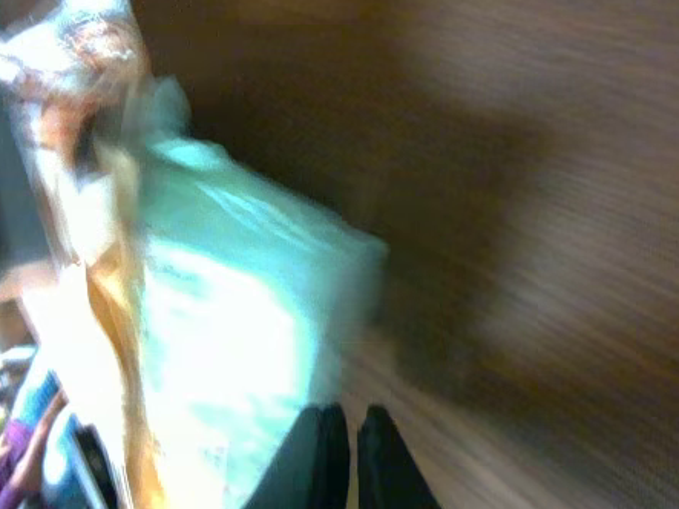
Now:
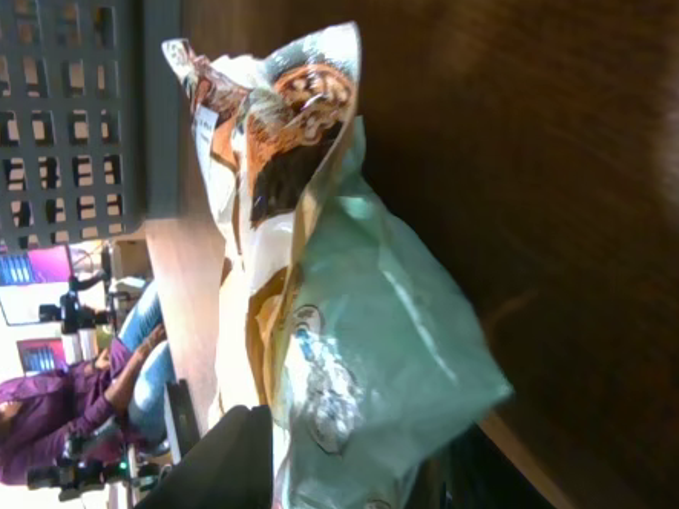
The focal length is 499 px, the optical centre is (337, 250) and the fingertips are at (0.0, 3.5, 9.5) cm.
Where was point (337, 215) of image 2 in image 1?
[170, 168]
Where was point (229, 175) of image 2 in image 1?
[52, 157]
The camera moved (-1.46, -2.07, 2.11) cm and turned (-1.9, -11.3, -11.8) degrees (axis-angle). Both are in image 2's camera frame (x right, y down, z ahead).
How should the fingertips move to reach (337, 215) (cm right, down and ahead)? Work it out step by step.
Match in image 1: (170, 168)
Lens distortion: small
Corrected for the turn = (170, 168) rotated by (1.9, 11.3, 11.8) degrees = (293, 133)
Disparity in y = 133 − 215 = -82 px
Pixels from centre = 133 − 250 = -117 px
Depth = (focal length × move down − pixels from centre × move ahead) ÷ disparity = (499 × (-2.07) − (-117) × 2.11) ÷ (-82) = (-1032.93 − (-246.87)) ÷ (-82) = -786.06 ÷ (-82) = 9.6 cm
Right of the camera = (x − centre x) × depth ÷ focal length = (337 − 337) × 9.6 ÷ 499 = 0.0 cm
Down from the camera = (y − centre y) × depth ÷ focal length = (215 − 250) × 9.6 ÷ 499 = -0.7 cm
Offset = (right, down, depth) − fingertips = (0.0, -0.7, 9.6) − (0.0, 3.5, 9.5) = (0.0, -4.2, 0.1) cm
Between the fingers? no
